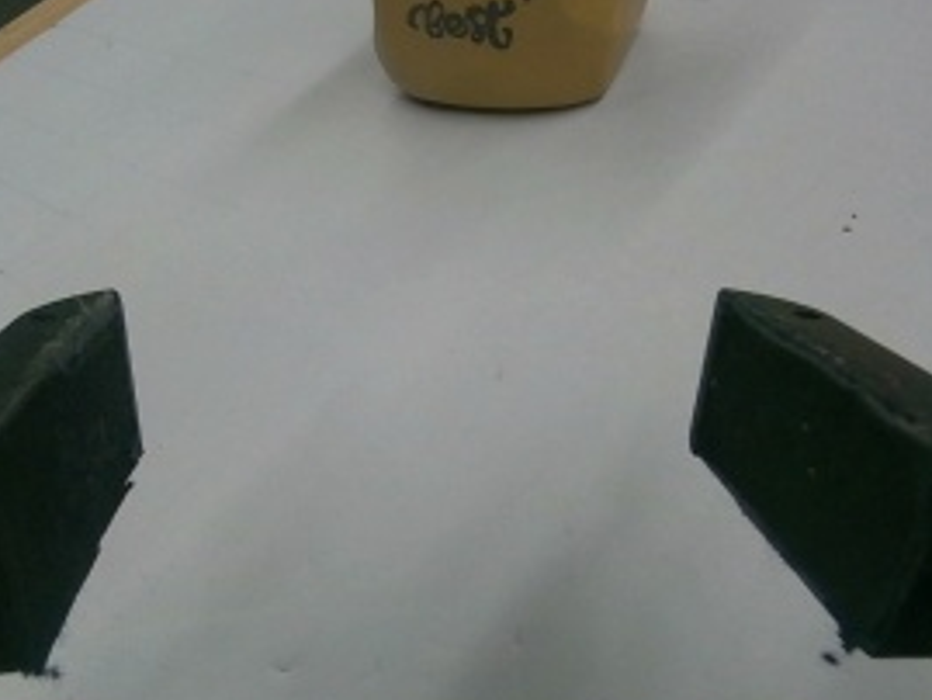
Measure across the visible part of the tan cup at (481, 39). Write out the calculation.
Actual span ≈ 7.7 cm
Edge pixels: (375, 39), (632, 39)
Span in the image = 632 - 375 = 257 px
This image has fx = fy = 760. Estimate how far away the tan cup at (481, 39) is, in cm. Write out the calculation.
Distance from the camera = focal length · actual span / span in the image = 760 · 7.7 / 257 = 22.8 cm
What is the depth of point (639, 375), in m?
0.164
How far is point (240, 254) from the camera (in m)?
0.225
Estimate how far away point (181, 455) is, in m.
0.182
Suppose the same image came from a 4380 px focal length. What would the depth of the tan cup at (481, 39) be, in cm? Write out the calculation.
Distance from the camera = focal length · actual span / span in the image = 4380 · 7.7 / 257 = 131.2 cm
